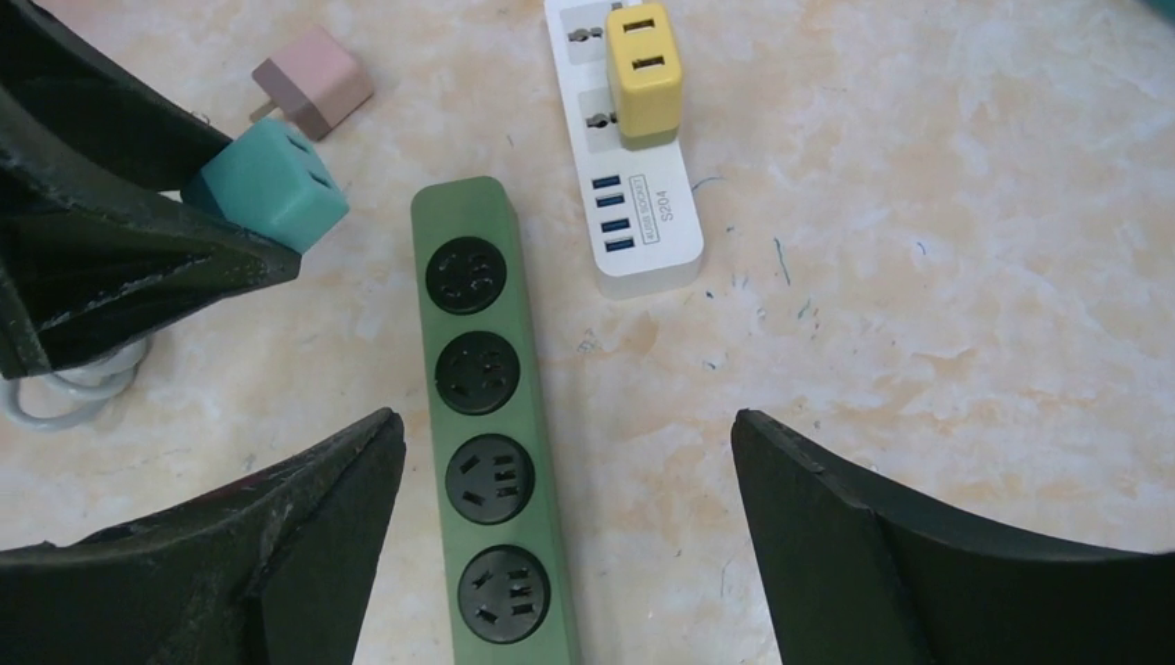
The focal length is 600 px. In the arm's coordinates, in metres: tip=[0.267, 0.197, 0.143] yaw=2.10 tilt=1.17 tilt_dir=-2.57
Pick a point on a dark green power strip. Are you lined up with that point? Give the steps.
Dark green power strip: pixel (511, 613)
Going straight down, the gripper lands at: (604, 465)
Error right in the picture ≈ -0.033 m
Error up in the picture ≈ -0.059 m
Picture right, in the arm's axes = (cos(yaw), sin(yaw)) = (cos(2.10), sin(2.10)) = (-0.505, 0.863)
Picture up, in the arm's axes = (-sin(yaw), cos(yaw)) = (-0.863, -0.505)
Move = error right × picture right + error up × picture up = -0.033 × (-0.505, 0.863) + (-0.059) × (-0.863, -0.505) = (0.068, 0.001) m
Target = tip + move = (0.267, 0.197) + (0.068, 0.001) = (0.335, 0.198) m
Distance to move = √(0.068² + 0.001²) = 0.068 m
Lined up (within 0.02 m)? 0.068 ≥ 0.02, so no
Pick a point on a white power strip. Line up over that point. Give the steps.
White power strip: pixel (633, 180)
Going straight down, the gripper lands at: (604, 465)
Error right in the picture ≈ 0.016 m
Error up in the picture ≈ 0.123 m
Picture right, in the arm's axes = (cos(yaw), sin(yaw)) = (cos(2.10), sin(2.10)) = (-0.505, 0.863)
Picture up, in the arm's axes = (-sin(yaw), cos(yaw)) = (-0.863, -0.505)
Move = error right × picture right + error up × picture up = 0.016 × (-0.505, 0.863) + 0.123 × (-0.863, -0.505) = (-0.114, -0.048) m
Target = tip + move = (0.267, 0.197) + (-0.114, -0.048) = (0.153, 0.149) m
Distance to move = √((-0.114)² + (-0.048)²) = 0.124 m
Already lined up (within 0.02 m)? 0.124 ≥ 0.02, so no
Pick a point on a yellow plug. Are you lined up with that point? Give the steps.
Yellow plug: pixel (642, 47)
Going straight down, the gripper lands at: (604, 465)
Error right in the picture ≈ 0.021 m
Error up in the picture ≈ 0.153 m
Picture right, in the arm's axes = (cos(yaw), sin(yaw)) = (cos(2.10), sin(2.10)) = (-0.505, 0.863)
Picture up, in the arm's axes = (-sin(yaw), cos(yaw)) = (-0.863, -0.505)
Move = error right × picture right + error up × picture up = 0.021 × (-0.505, 0.863) + 0.153 × (-0.863, -0.505) = (-0.143, -0.059) m
Target = tip + move = (0.267, 0.197) + (-0.143, -0.059) = (0.124, 0.138) m
Distance to move = √((-0.143)² + (-0.059)²) = 0.155 m
Lined up (within 0.02 m)? 0.155 ≥ 0.02, so no
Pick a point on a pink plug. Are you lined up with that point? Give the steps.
Pink plug: pixel (312, 79)
Going straight down, the gripper lands at: (604, 465)
Error right in the picture ≈ -0.146 m
Error up in the picture ≈ 0.188 m
Picture right, in the arm's axes = (cos(yaw), sin(yaw)) = (cos(2.10), sin(2.10)) = (-0.505, 0.863)
Picture up, in the arm's axes = (-sin(yaw), cos(yaw)) = (-0.863, -0.505)
Move = error right × picture right + error up × picture up = -0.146 × (-0.505, 0.863) + 0.188 × (-0.863, -0.505) = (-0.089, -0.221) m
Target = tip + move = (0.267, 0.197) + (-0.089, -0.221) = (0.178, -0.024) m
Distance to move = √((-0.089)² + (-0.221)²) = 0.238 m
Lined up (within 0.02 m)? 0.238 ≥ 0.02, so no
